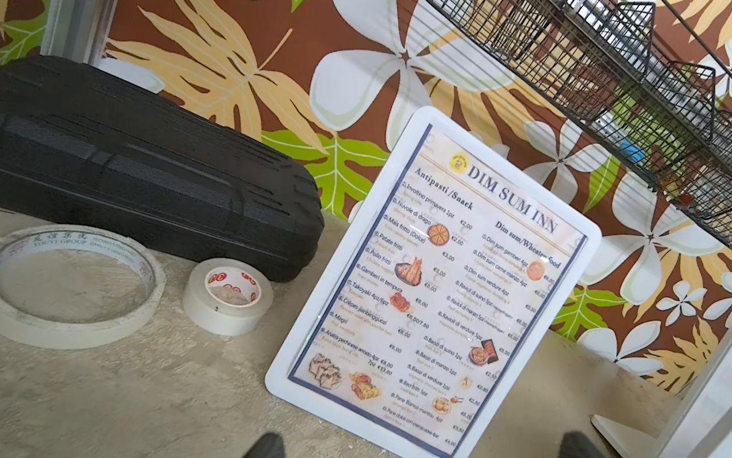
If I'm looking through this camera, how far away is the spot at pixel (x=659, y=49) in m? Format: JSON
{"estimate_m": 0.448}
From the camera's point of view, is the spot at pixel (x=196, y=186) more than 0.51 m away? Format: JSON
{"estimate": false}
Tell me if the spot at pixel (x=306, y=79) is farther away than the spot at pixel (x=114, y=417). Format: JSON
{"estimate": true}
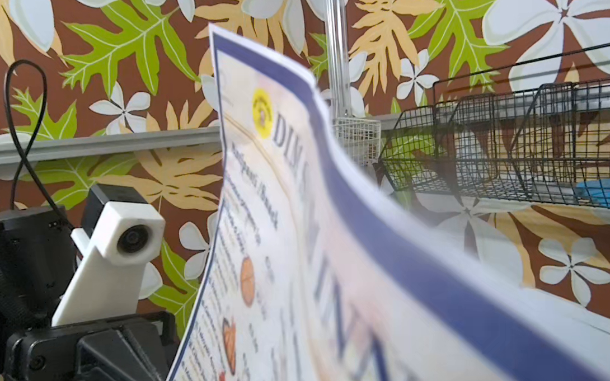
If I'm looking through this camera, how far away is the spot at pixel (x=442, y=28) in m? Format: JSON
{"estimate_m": 0.697}
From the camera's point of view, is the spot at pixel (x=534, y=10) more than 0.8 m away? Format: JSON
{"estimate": false}
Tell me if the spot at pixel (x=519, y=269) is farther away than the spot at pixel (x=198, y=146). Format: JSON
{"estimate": false}
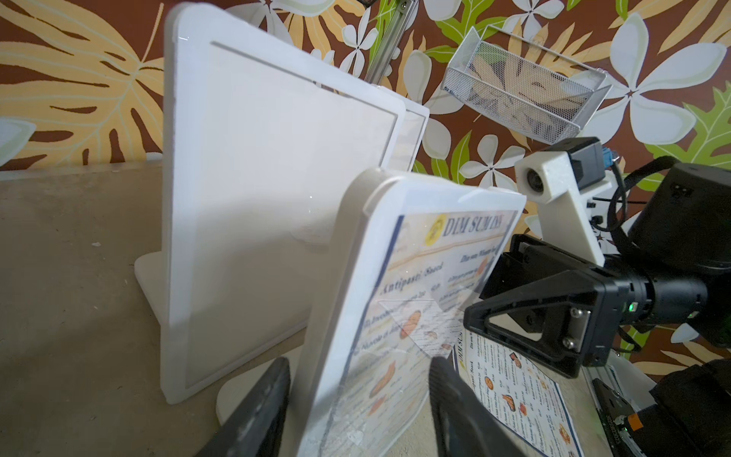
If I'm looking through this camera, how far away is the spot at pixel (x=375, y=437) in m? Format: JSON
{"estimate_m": 0.162}
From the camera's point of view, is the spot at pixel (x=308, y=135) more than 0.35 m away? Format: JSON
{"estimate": false}
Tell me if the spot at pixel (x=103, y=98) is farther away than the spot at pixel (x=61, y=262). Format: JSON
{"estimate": true}
